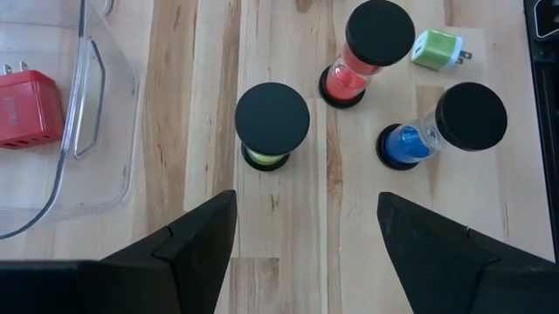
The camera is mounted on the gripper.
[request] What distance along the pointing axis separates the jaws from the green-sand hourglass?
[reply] 0.073 m.
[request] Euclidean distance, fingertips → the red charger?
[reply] 0.255 m.
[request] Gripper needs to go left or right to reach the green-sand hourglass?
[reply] Left.
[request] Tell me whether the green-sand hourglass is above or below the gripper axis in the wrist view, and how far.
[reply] 0.016 m up.
